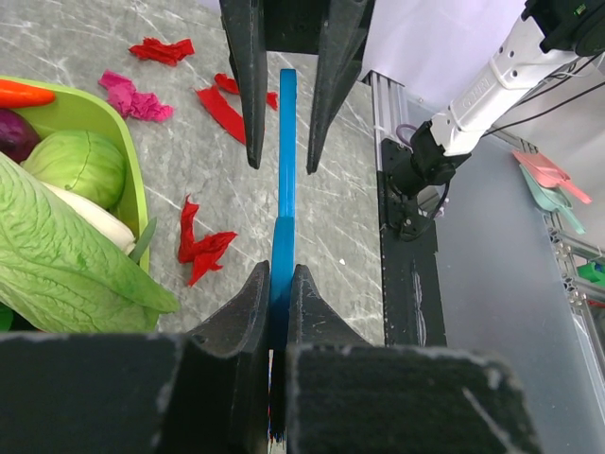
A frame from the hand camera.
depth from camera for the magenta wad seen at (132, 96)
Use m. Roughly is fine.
0.49 m.
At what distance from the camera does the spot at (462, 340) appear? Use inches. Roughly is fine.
24 in.
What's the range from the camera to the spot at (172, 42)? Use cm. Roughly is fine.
59 cm.
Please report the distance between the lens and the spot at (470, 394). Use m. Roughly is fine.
0.03 m.
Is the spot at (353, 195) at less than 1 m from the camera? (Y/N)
Y.
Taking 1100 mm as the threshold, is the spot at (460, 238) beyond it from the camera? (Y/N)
N.
